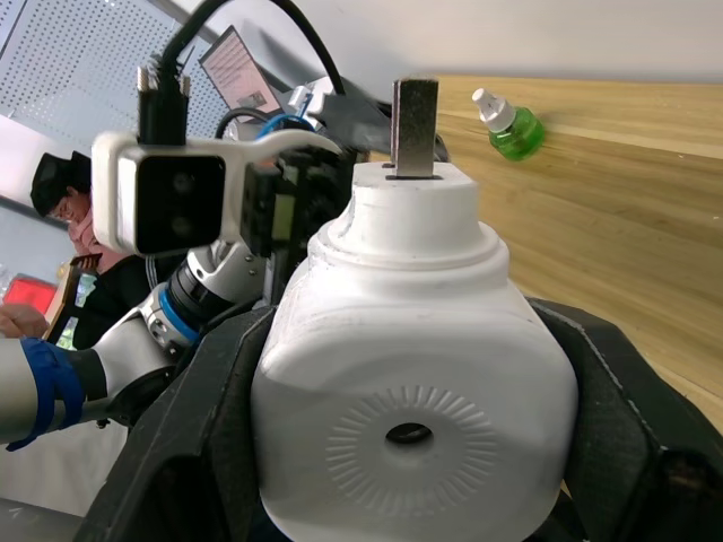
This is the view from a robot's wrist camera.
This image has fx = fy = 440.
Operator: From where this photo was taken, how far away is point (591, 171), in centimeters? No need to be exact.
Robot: 37 cm
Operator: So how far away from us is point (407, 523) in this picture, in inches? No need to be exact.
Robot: 3 in
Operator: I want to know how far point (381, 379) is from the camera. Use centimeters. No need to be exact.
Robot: 7 cm
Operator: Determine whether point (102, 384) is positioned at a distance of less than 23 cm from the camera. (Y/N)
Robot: N
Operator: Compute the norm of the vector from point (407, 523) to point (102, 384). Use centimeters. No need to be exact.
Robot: 30 cm
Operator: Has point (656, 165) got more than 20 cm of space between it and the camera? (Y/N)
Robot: Y
